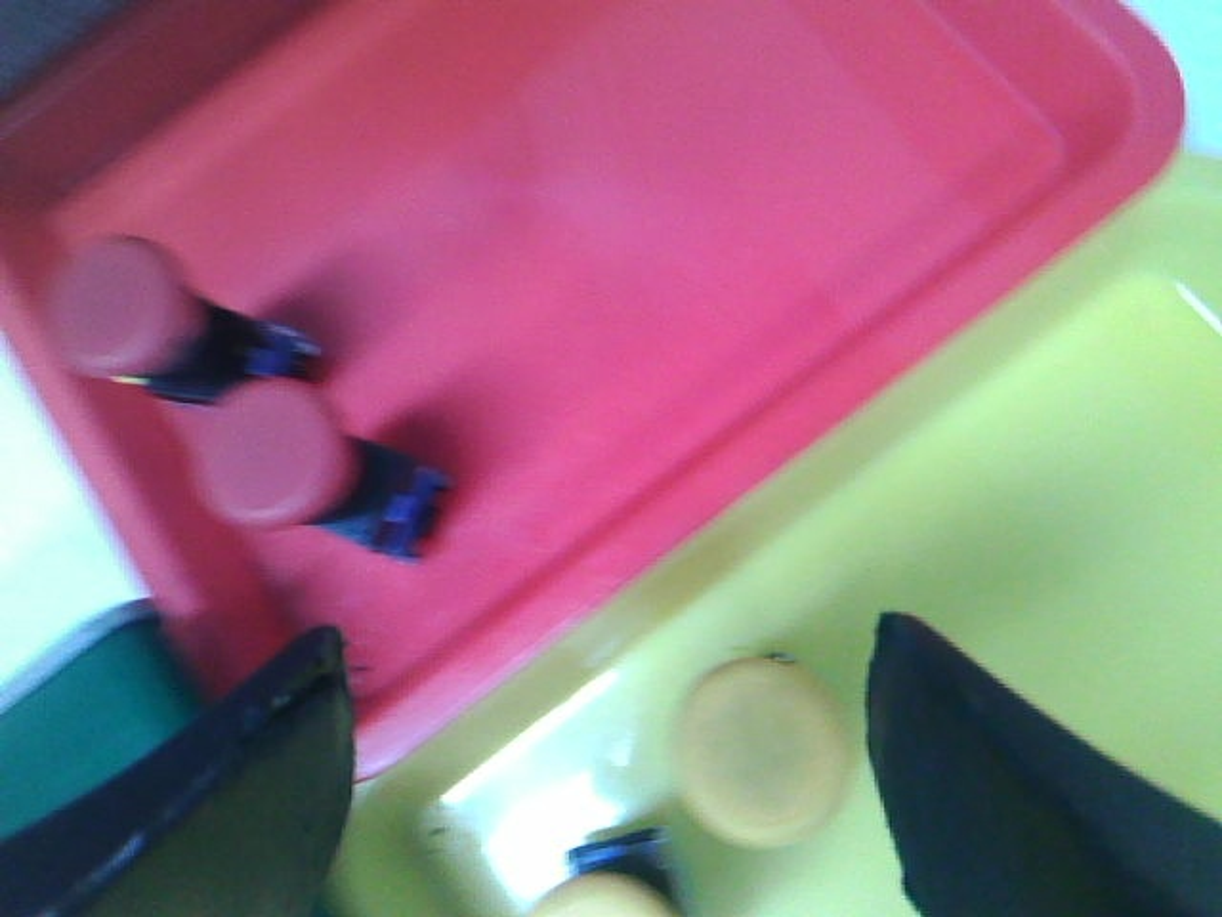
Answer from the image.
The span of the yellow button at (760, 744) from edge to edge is 36 millimeters.
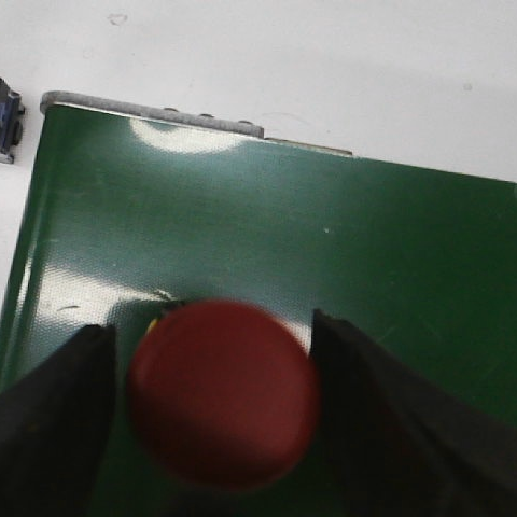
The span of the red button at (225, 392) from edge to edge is 38 millimeters.
